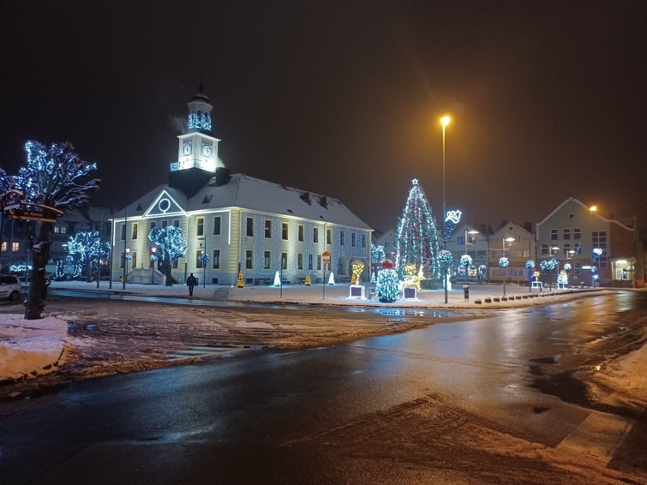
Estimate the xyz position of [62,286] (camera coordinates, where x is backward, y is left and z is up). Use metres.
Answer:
(-46.34, 25.61, -4.32)

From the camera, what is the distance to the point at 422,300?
30672mm

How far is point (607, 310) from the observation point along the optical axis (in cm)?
2631

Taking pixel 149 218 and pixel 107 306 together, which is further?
pixel 149 218

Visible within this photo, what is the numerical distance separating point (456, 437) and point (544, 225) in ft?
259

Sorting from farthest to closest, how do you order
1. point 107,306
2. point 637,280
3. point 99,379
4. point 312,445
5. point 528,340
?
point 637,280, point 107,306, point 528,340, point 99,379, point 312,445

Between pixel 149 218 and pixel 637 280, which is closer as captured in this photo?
pixel 149 218

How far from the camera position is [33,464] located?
15.7ft

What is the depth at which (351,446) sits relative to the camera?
17.6 feet

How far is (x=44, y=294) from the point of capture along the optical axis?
1816cm

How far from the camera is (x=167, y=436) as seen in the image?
5660 millimetres

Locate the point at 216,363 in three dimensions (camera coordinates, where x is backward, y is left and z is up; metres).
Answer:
(-10.34, 2.35, -2.64)

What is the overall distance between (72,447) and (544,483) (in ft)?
16.4

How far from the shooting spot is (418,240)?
140ft

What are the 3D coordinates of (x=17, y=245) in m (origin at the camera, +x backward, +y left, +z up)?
(-75.06, 48.73, -0.48)

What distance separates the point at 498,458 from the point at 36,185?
18701 millimetres

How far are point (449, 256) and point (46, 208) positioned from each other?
3225cm

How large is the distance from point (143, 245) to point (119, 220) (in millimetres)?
7541

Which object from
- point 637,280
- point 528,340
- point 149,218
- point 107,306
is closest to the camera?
point 528,340

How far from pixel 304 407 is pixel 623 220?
283ft

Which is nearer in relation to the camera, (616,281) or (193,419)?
(193,419)

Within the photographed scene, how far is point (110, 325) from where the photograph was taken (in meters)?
16.5

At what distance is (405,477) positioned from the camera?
4.60 metres
